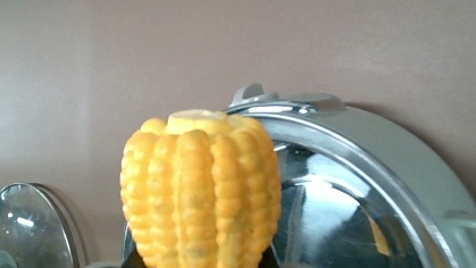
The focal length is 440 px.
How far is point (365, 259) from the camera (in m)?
0.314
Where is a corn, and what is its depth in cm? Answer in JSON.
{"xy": [199, 175], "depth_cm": 11.6}
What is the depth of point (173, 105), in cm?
48.9
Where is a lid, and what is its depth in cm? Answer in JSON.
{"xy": [30, 234], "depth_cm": 60.5}
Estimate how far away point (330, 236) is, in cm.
33.0
